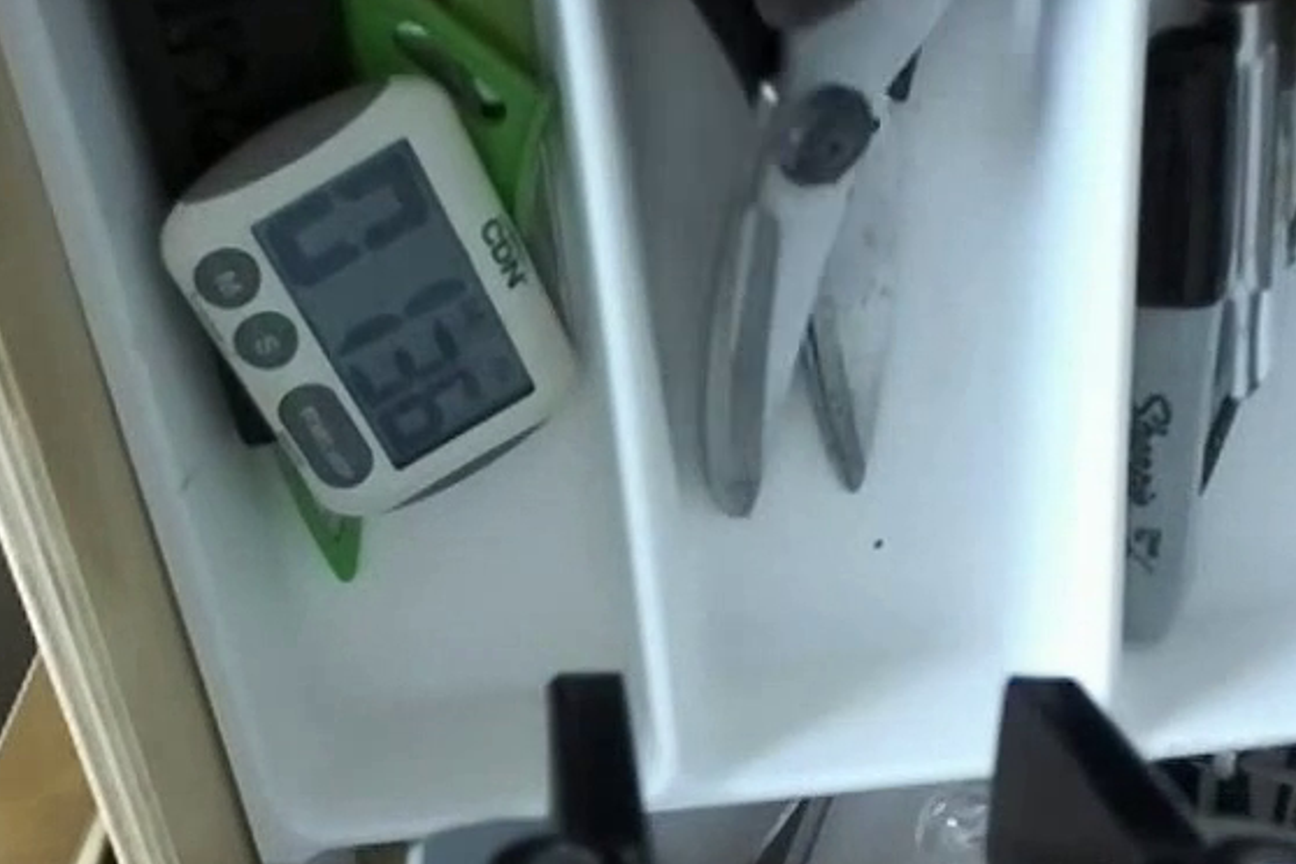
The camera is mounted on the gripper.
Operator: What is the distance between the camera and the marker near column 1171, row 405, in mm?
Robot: ~352 millimeters.
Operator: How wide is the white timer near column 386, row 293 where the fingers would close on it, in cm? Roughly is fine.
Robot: ~6 centimeters.
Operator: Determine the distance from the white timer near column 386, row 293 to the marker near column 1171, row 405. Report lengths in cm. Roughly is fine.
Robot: ~16 centimeters.
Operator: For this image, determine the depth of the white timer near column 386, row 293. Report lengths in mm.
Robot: ~338 millimeters.
